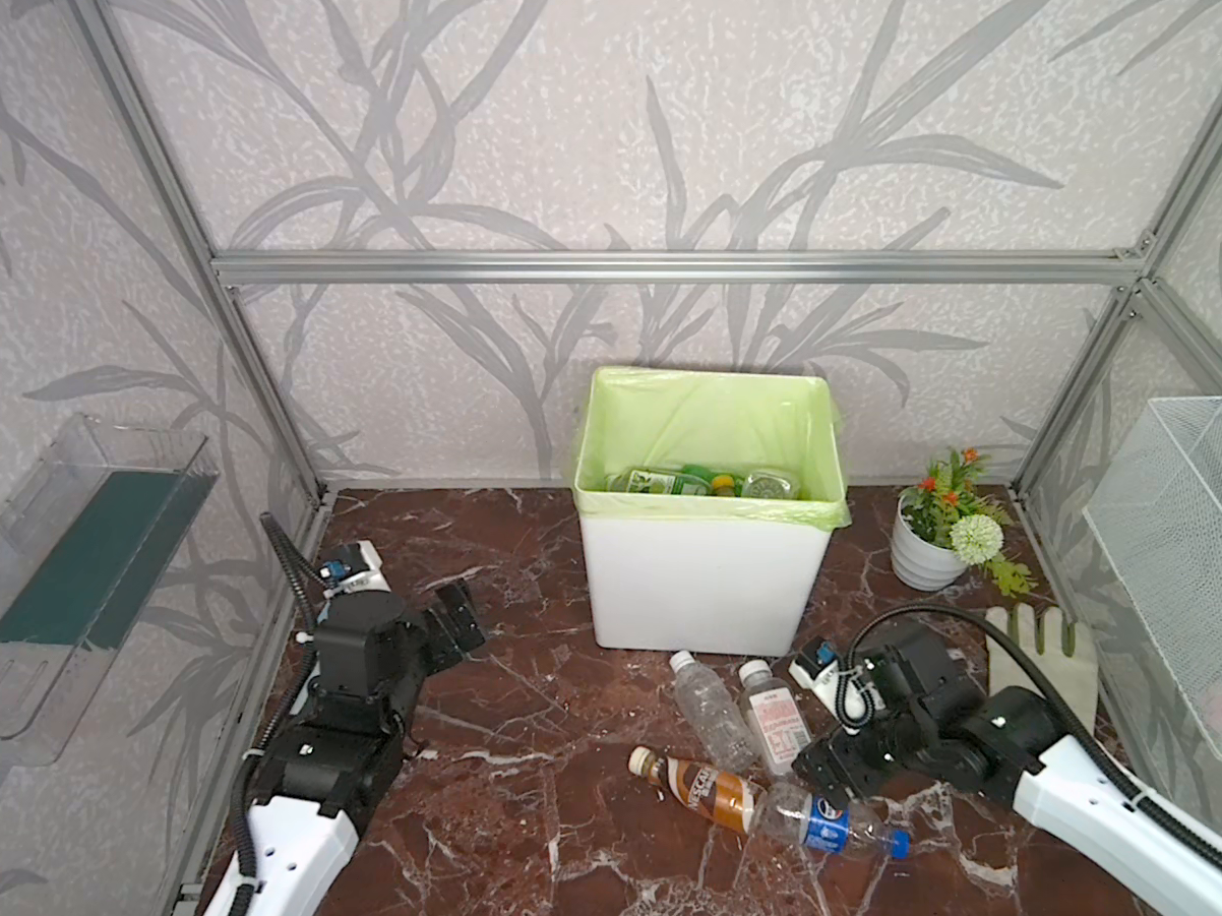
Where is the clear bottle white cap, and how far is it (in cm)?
(715, 719), 95.5 cm
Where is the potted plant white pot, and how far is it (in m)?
(946, 526), 1.005 m
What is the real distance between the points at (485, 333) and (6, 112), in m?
0.536
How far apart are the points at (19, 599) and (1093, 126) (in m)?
1.231
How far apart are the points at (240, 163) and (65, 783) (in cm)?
71.3
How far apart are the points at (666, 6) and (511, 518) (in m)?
0.714
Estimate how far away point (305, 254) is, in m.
0.966
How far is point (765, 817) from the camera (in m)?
0.865
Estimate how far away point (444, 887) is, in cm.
83.9
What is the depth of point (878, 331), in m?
1.077
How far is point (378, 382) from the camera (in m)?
1.134
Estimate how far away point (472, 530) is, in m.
1.189
